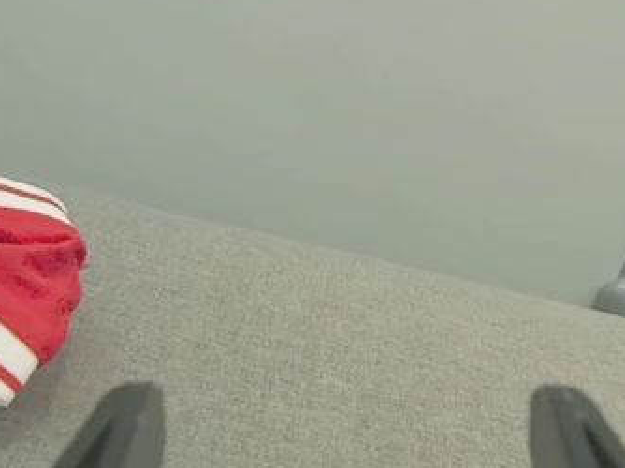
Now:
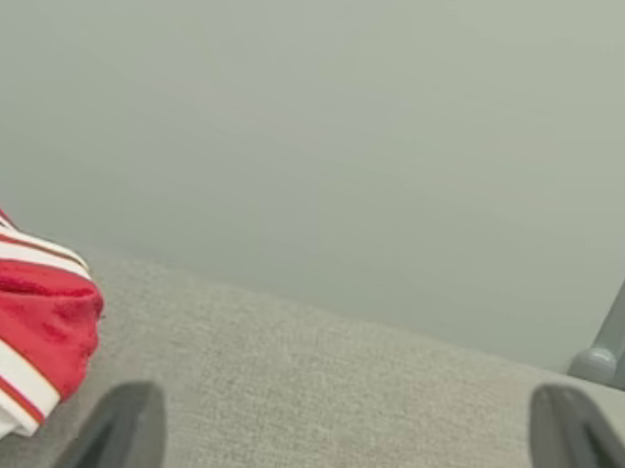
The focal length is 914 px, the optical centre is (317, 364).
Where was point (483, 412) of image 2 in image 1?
[516, 357]
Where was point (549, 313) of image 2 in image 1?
[576, 236]
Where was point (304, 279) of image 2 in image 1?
[312, 218]
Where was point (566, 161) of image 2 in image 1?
[590, 79]
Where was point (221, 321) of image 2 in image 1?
[223, 265]
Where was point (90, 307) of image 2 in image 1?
[70, 256]
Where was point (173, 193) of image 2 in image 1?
[168, 130]
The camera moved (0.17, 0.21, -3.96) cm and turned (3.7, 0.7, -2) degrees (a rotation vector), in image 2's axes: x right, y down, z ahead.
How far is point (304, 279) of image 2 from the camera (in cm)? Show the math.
In image 1: (312, 218)
Lens distortion: small
Corrected for the turn = (312, 218) rotated by (-3.7, -0.7, 2) degrees = (305, 278)
Shift in x = 305 - 304 = 1 px, too small to triangulate
Depth by eye ≈ 75.4 cm
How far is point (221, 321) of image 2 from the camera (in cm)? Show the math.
In image 1: (223, 265)
Lens distortion: small
Corrected for the turn = (223, 265) rotated by (-3.7, -0.7, 2) degrees = (215, 321)
Shift in x = 215 - 221 = -6 px, too small to triangulate
Depth by eye ≈ 42.1 cm
